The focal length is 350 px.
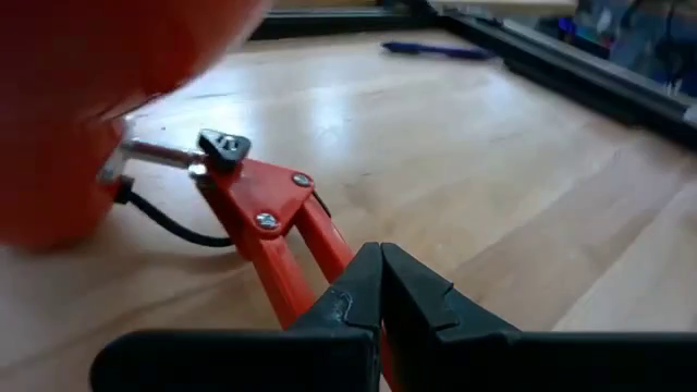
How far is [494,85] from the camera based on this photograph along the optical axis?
1.266ft

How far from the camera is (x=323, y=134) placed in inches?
9.83

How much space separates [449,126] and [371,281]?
0.788 feet

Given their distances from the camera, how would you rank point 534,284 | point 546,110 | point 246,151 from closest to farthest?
1. point 246,151
2. point 534,284
3. point 546,110

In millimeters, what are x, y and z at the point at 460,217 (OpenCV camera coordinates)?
(64, 11, 206)

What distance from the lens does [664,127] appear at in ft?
1.172

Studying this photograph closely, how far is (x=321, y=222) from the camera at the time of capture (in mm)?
129

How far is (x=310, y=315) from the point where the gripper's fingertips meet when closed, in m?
0.049

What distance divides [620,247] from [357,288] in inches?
8.17

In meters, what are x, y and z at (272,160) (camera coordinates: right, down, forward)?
(-0.048, -0.024, 0.217)

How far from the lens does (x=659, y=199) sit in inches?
10.25

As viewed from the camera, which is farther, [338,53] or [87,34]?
[338,53]

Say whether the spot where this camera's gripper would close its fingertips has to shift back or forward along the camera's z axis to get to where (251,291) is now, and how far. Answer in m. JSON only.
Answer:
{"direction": "forward", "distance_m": 0.030}

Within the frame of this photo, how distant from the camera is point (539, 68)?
438mm

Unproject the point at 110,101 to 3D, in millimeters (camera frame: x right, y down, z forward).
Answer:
(-61, -25, 89)

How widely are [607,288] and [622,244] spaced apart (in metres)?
0.047

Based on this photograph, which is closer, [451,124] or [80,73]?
[80,73]

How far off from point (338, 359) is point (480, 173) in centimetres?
23.2

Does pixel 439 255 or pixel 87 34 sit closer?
pixel 87 34

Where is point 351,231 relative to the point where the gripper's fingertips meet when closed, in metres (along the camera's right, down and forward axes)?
(-0.010, -0.002, 0.073)

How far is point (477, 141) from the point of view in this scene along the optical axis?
28.2 cm

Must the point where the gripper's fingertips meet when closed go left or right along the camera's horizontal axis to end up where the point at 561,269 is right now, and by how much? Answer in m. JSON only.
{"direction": "right", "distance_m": 0.102}

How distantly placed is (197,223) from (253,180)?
0.166 feet

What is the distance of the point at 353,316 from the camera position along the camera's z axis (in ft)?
0.206

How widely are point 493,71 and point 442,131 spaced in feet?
0.649

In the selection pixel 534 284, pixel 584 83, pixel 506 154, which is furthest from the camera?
pixel 584 83

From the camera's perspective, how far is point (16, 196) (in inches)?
4.21
